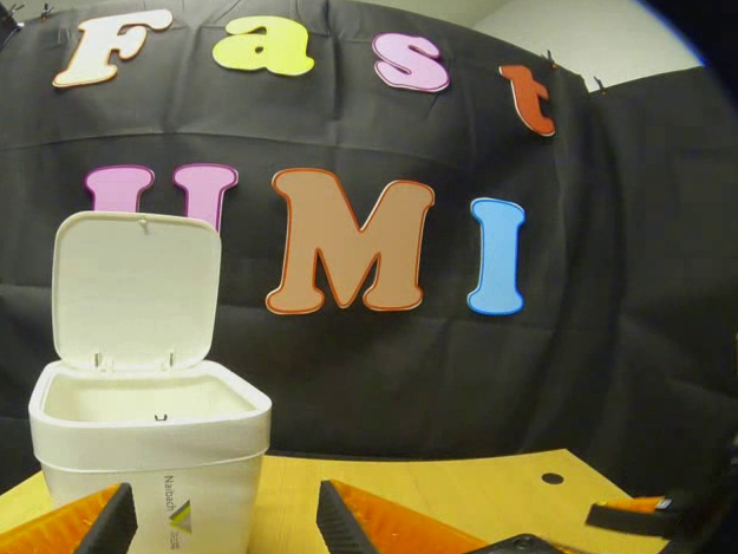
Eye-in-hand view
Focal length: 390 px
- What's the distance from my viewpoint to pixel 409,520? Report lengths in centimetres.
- Close to 10.3 centimetres.
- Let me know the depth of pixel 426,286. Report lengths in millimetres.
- The depth is 741 millimetres.
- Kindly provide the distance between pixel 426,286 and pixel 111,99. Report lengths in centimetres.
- Looks like 79.1 centimetres.
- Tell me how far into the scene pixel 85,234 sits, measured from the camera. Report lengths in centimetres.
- Roughly 29.2 centimetres.
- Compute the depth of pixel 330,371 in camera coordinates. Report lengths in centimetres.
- It's roughly 70.3 centimetres from the lens.
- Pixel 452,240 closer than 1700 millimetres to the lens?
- yes
